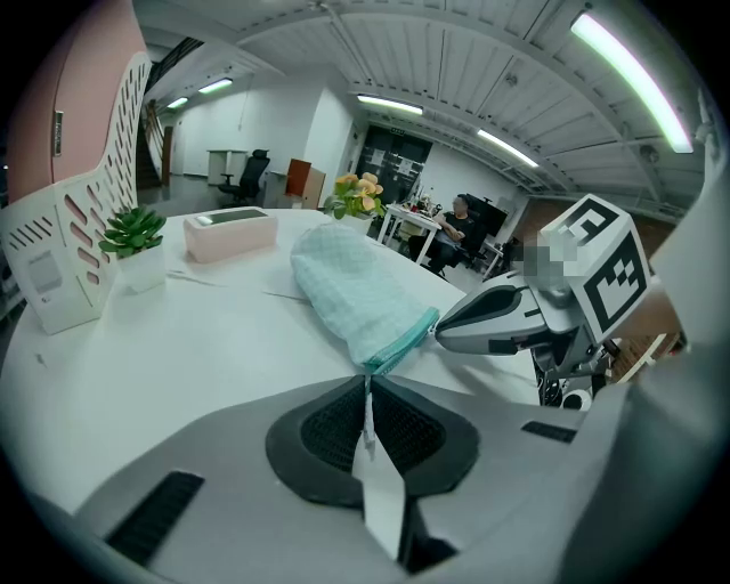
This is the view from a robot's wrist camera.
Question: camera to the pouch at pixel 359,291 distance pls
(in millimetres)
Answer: 186 millimetres

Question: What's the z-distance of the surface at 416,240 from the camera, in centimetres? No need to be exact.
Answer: 195 centimetres

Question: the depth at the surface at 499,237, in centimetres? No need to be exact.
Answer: 375 centimetres

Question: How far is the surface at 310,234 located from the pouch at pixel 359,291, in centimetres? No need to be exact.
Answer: 9 centimetres

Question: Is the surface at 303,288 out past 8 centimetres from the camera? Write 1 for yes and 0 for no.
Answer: 1

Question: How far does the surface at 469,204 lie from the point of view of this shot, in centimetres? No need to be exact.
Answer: 181 centimetres

